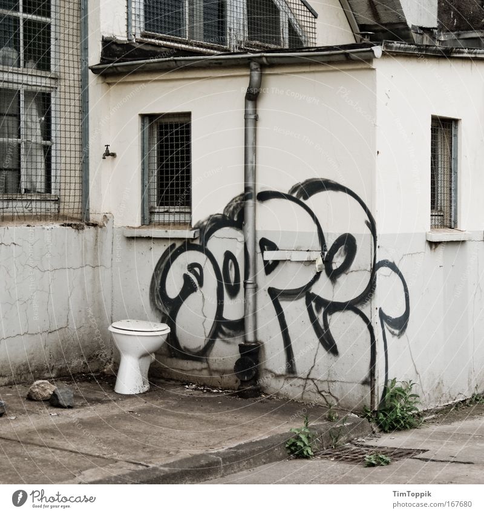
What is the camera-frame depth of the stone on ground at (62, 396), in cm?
755.1
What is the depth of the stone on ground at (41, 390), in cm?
773.0
